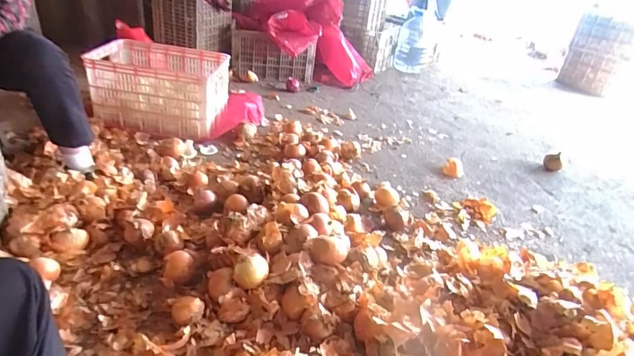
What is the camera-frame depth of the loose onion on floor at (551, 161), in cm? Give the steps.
Edges: (552, 153), (552, 172)
Actual size across the view ≈ 6.6 cm
Apparent size = 172 - 153 = 19 px
Focal length ≈ 400 px
Depth = focal length · actual size / apparent size = 400 · 6.6 / 19 = 138.9 cm
